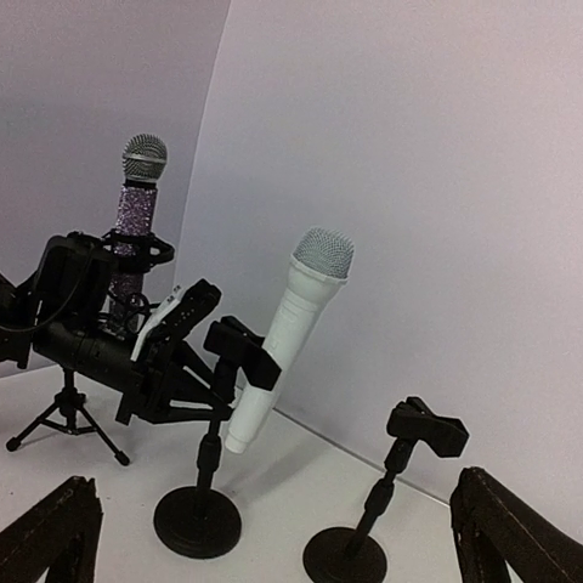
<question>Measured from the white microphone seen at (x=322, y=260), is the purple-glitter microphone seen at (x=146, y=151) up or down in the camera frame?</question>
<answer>up</answer>
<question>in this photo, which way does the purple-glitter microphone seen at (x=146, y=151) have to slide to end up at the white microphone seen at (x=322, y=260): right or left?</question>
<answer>right</answer>
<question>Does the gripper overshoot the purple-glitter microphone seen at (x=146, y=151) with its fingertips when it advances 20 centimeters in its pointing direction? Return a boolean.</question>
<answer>false</answer>
